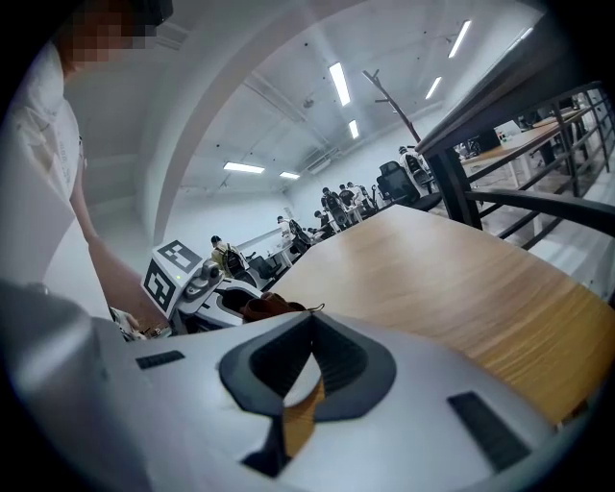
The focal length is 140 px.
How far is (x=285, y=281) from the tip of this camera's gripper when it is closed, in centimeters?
61.8

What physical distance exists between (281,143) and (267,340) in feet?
14.32

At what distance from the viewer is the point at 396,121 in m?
3.70

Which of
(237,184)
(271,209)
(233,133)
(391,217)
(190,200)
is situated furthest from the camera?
(271,209)

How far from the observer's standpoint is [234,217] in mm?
3658

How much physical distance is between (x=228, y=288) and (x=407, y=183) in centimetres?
236.7

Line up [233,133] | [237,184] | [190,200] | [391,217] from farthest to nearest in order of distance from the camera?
[237,184]
[190,200]
[233,133]
[391,217]

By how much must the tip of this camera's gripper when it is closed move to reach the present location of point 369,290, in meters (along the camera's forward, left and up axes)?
(0.181, -0.135, -0.049)

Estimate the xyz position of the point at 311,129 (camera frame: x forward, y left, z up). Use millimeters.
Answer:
(3437, -61, 3193)

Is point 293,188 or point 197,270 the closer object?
point 197,270

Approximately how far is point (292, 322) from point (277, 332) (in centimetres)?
1.8

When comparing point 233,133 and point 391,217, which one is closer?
point 391,217

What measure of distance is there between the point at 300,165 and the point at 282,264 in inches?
143.07

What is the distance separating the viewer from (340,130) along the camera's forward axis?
4.10 metres

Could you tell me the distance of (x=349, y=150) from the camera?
450.6 cm

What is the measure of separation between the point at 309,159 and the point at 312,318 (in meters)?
5.64

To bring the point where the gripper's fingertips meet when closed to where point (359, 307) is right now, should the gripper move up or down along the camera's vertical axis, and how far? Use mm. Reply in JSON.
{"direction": "down", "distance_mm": 71}

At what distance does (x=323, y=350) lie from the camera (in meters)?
0.09

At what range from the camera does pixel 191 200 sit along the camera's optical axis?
2823mm

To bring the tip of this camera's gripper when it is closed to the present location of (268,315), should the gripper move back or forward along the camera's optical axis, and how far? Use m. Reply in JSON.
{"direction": "forward", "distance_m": 0.057}

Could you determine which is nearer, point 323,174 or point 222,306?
point 222,306

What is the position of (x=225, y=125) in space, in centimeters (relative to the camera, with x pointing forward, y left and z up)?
(196.7, 152.9, 213.9)

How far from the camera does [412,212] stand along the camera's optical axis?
0.59 meters

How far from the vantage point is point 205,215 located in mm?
3020

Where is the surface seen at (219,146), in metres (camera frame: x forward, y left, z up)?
(2.309, 1.810, 1.944)

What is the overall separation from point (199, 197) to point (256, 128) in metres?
2.12

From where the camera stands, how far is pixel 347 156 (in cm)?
453.6
